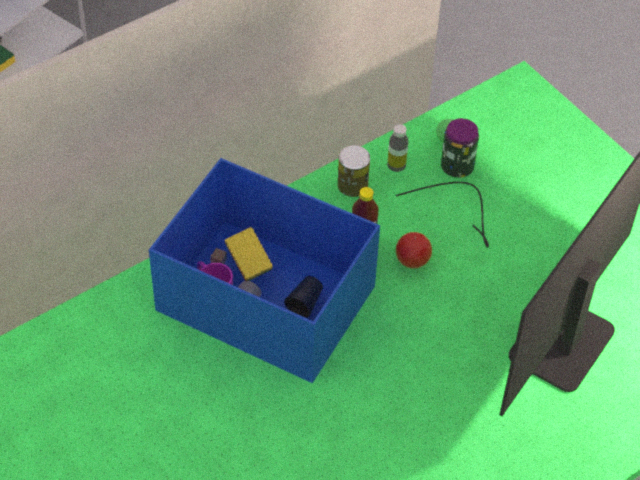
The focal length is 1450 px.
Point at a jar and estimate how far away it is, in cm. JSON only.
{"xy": [460, 148], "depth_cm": 343.3}
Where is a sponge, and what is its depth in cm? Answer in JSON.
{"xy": [248, 254], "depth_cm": 324.2}
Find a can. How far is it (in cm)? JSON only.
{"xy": [353, 170], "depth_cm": 339.5}
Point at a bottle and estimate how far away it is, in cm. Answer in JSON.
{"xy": [398, 149], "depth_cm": 346.6}
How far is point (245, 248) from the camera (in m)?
3.246
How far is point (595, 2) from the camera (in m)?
5.066
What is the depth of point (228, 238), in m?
3.251
